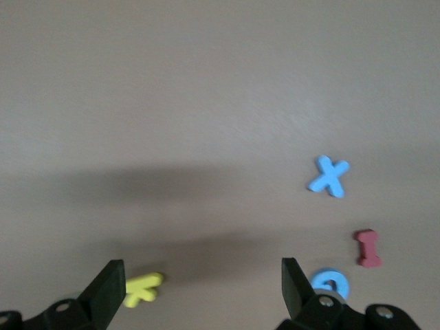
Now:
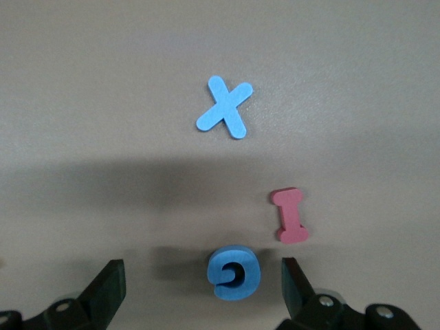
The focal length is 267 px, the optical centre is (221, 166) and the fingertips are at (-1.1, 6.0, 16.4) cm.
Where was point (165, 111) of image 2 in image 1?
[287, 176]
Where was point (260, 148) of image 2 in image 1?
[352, 204]
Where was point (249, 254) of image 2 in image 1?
[341, 274]
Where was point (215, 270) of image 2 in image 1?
[318, 284]
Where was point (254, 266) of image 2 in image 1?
[344, 282]
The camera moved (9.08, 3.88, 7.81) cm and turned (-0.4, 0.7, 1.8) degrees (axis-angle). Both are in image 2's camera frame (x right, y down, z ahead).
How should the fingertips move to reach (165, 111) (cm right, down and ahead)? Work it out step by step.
Match in image 1: (287, 176)
Lens distortion: small
Without the rotation = (287, 176) rotated by (0.4, -0.7, -1.8) degrees = (284, 172)
Parallax in x = 284 - 165 = 119 px
Pixels from centre = 284 - 221 = 63 px
Depth = (focal length × move right - pixels from centre × move ahead) / parallax = (267 × 9.08 - 63 × 7.81) / 119 = (2424.36 - 492.03) / 119 = 1932.33 / 119 = 16.2 cm
Right of the camera = (x - centre x) × depth / focal length = (165 - 221) × 16.2 / 267 = -3.4 cm
Down from the camera = (y - centre y) × depth / focal length = (111 - 166) × 16.2 / 267 = -3.3 cm
Offset = (right, down, depth) - fingertips = (-3.4, -3.3, 16.2) - (-1.1, 6.0, 16.4) = (-2.3, -9.3, -0.2) cm
Between the fingers? no
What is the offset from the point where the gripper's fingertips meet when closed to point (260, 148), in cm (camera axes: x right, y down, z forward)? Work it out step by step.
Match in image 1: (352, 204)
Lens distortion: small
Without the rotation = (352, 204) rotated by (0.4, -0.7, -1.8) degrees = (349, 198)
Parallax in x = 349 - 260 = 89 px
Pixels from centre = 349 - 221 = 128 px
Depth = (focal length × move right - pixels from centre × move ahead) / parallax = (267 × 9.08 - 128 × 7.81) / 89 = (2424.36 - 999.68) / 89 = 1424.68 / 89 = 16.0 cm
Right of the camera = (x - centre x) × depth / focal length = (260 - 221) × 16.0 / 267 = 2.3 cm
Down from the camera = (y - centre y) × depth / focal length = (148 - 166) × 16.0 / 267 = -1.1 cm
Offset = (right, down, depth) - fingertips = (2.3, -1.1, 16.0) - (-1.1, 6.0, 16.4) = (3.4, -7.1, -0.4) cm
Between the fingers? no
